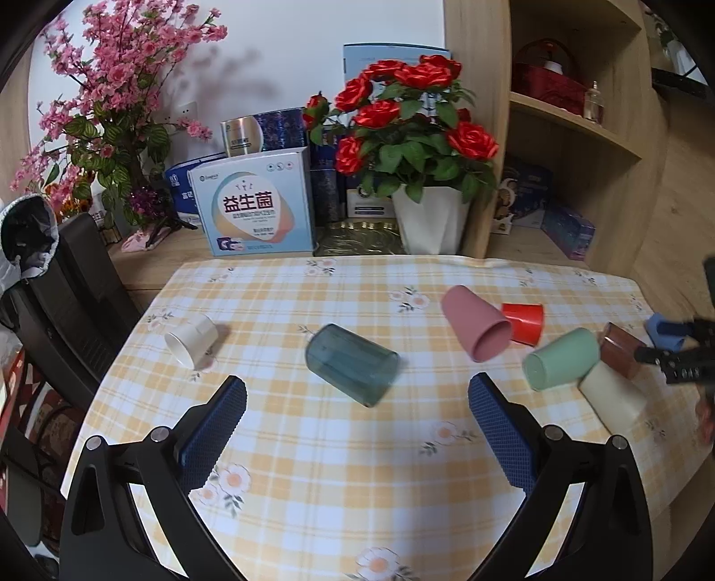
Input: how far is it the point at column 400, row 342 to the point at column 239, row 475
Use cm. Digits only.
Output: 27.3
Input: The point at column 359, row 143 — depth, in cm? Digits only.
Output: 39.5
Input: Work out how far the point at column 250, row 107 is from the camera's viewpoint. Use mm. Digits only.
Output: 643
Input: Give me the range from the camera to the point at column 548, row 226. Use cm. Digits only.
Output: 69.7
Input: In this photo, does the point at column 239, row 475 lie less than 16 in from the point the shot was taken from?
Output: Yes.
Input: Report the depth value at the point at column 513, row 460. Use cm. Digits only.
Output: 6.7
